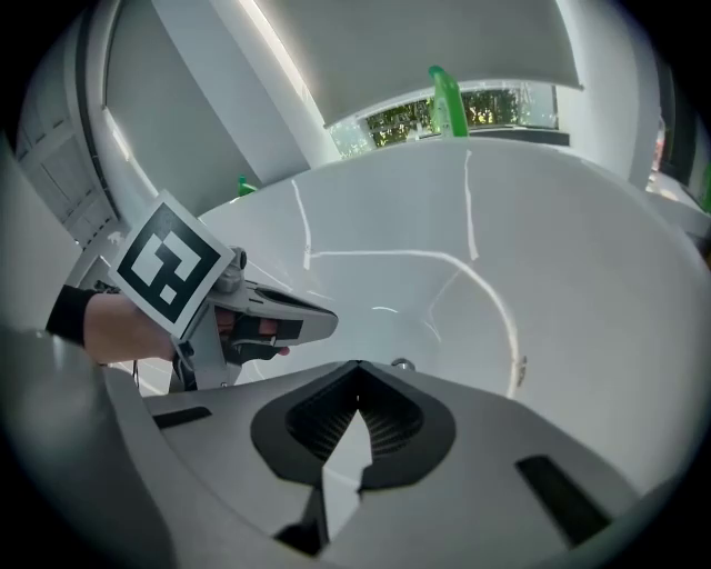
Question: Pick the farther one: the spot at pixel (493, 367) or the spot at pixel (364, 146).
Answer: the spot at pixel (364, 146)

Question: How far is the spot at pixel (432, 349) from me, looking through this camera, in centimetres? A rough figure will do. Spell it out.
Answer: thirty-six centimetres

Question: Can you tell how far the spot at pixel (462, 273) is from the camera, in centimetres? A rough figure will do. Spell it out.
Answer: twenty-eight centimetres

Question: How much farther than the spot at pixel (477, 149) is the spot at pixel (456, 278) from the camera, in centimetres? A rough figure will do. Spell it out.
Answer: thirteen centimetres

Question: How far does the camera sit from the spot at pixel (344, 310), in centimetres? A rough figure will do. Spell it out.
Answer: fifty centimetres

Question: Can you estimate how far the spot at pixel (493, 367) is from the spot at pixel (462, 273), in centimetres? A rough figure will do. Spell it out.
Answer: eighteen centimetres

